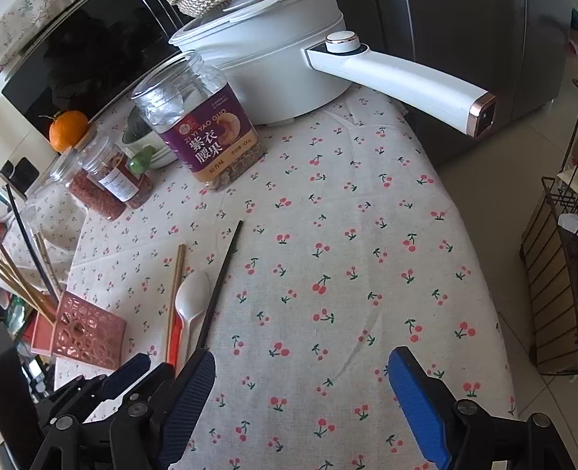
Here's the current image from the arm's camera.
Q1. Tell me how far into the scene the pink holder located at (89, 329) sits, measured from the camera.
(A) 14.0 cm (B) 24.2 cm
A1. B

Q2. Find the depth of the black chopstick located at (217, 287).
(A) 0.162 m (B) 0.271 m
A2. B

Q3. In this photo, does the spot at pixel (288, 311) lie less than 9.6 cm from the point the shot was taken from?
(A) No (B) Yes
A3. A

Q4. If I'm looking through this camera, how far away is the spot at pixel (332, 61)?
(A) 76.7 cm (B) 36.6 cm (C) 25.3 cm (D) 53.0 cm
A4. C

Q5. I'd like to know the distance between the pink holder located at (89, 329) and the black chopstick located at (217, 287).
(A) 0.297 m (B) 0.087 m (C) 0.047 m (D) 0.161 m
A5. D

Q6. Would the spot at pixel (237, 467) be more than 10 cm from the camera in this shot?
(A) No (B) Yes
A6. B

